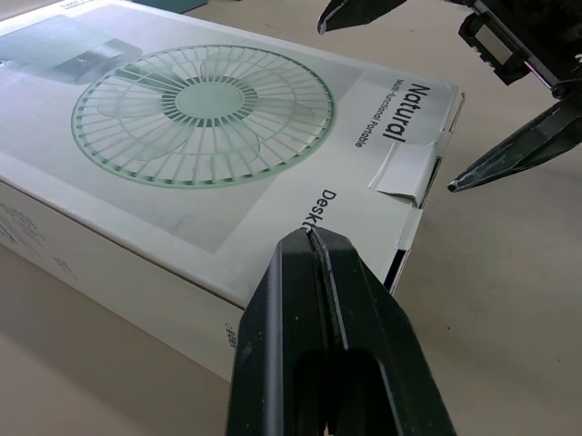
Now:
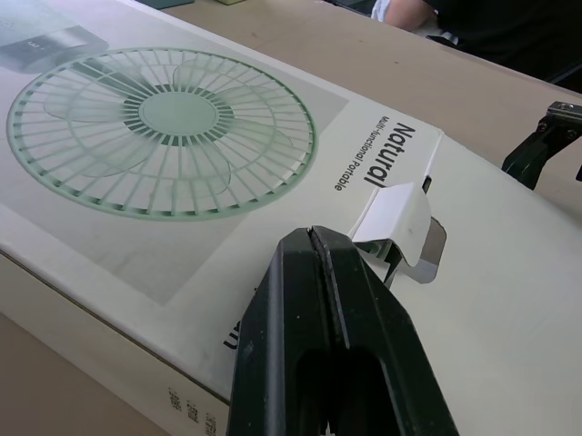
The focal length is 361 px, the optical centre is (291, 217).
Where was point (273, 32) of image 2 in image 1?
[289, 20]
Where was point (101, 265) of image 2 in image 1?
[160, 226]
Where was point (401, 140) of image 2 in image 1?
[416, 98]
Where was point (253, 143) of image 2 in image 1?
[277, 117]
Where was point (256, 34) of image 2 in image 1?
[273, 24]
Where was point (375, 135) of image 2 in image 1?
[390, 97]
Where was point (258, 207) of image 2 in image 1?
[287, 168]
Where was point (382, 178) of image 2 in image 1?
[400, 133]
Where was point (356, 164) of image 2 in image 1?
[375, 124]
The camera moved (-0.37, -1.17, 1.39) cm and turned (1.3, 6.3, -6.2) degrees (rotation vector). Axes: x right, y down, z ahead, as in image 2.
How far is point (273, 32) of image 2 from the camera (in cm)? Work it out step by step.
Same point in image 1: (289, 20)
Lens distortion: small
Corrected for the turn = (289, 20) rotated by (-1.3, -6.3, 6.2) degrees = (270, 29)
Parallax in x = 270 - 273 = -3 px, too small to triangulate
Depth: about 41.7 cm
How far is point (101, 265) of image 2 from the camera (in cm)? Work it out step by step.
Same point in image 1: (160, 226)
Lens distortion: small
Corrected for the turn = (160, 226) rotated by (-1.3, -6.3, 6.2) degrees = (112, 218)
Parallax in y = 218 - 265 = -47 px
Pixels from centre = 218 - 217 = 1 px
Depth = (focal length * move down - pixels from centre * move ahead) / parallax = (361 * (-1.17) - 1 * 1.39) / (-47) = (-422.37 - 1.39) / (-47) = -423.76 / (-47) = 9.0 cm
